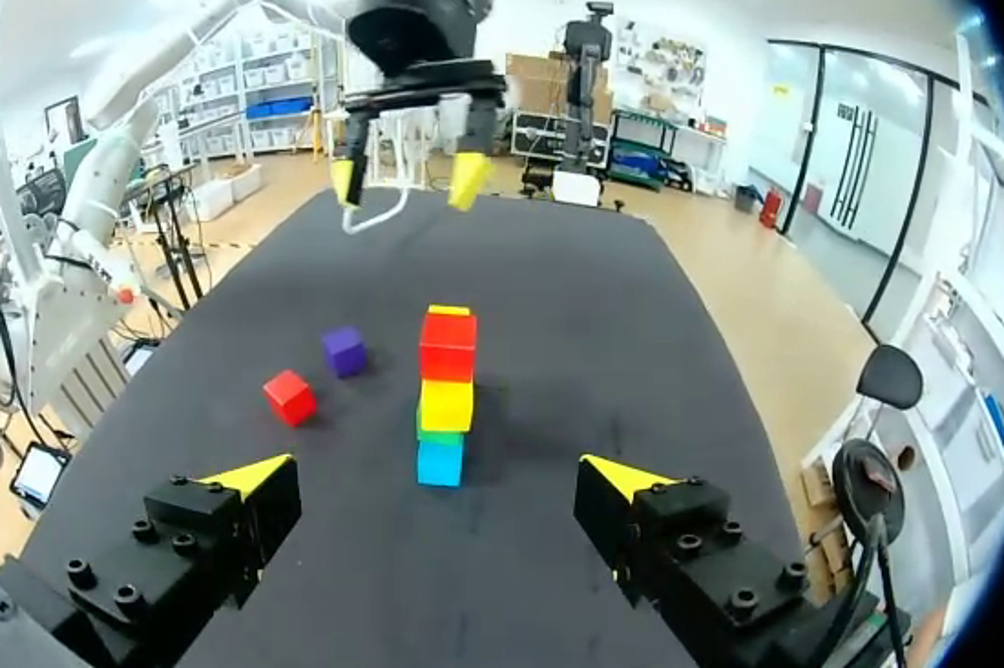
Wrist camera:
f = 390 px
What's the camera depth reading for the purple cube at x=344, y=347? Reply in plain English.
About 335 mm from the camera.
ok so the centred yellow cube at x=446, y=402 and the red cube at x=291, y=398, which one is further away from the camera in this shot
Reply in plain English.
The red cube is farther.
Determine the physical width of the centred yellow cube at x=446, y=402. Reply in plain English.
It's about 32 mm across.
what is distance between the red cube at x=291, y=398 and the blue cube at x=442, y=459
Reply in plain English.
It's about 130 mm.
